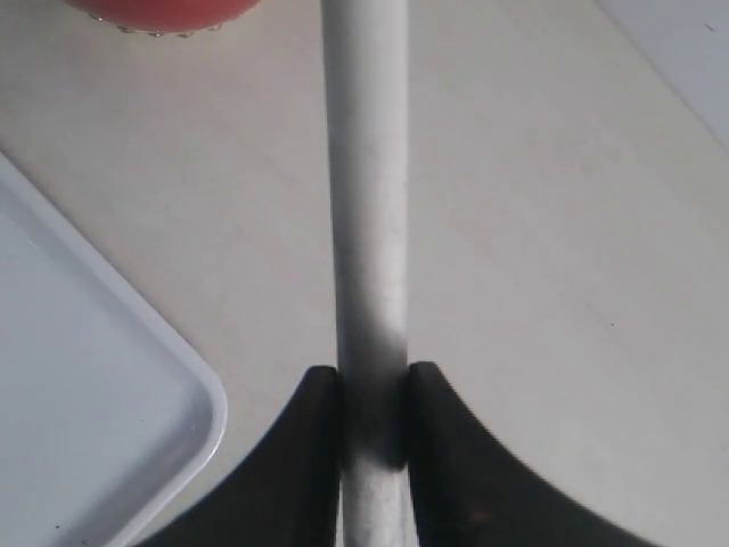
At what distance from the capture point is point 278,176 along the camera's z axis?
27.4cm

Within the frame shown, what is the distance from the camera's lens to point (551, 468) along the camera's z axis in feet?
1.03

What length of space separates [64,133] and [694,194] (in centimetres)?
35.6

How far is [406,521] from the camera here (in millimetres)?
122

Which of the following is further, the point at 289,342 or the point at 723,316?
the point at 723,316

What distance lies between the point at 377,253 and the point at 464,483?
39 mm

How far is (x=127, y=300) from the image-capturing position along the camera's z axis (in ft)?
0.82

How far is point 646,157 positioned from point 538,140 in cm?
7.8

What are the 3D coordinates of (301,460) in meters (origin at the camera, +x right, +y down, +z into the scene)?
(-0.009, 0.030, 0.081)

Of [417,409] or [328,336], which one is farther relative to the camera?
[328,336]

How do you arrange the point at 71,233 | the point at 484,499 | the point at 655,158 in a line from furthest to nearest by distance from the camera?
the point at 655,158 > the point at 71,233 > the point at 484,499

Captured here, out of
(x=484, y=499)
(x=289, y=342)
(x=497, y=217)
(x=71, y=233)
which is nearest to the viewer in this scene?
(x=484, y=499)

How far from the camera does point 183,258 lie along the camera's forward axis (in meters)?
0.26

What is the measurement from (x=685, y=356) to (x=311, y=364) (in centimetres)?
23.1

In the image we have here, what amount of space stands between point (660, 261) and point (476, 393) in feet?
0.47

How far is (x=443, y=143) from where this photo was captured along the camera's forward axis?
0.990 feet

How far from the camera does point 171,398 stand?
0.834 ft

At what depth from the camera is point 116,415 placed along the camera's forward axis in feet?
0.81

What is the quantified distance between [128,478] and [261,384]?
0.07 metres

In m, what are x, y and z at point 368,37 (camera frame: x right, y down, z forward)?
(0.001, -0.031, 0.082)

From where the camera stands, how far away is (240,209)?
26.8cm

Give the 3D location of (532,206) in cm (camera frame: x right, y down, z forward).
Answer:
(9.5, -2.5, 31.6)

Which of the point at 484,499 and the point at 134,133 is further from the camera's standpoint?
the point at 134,133
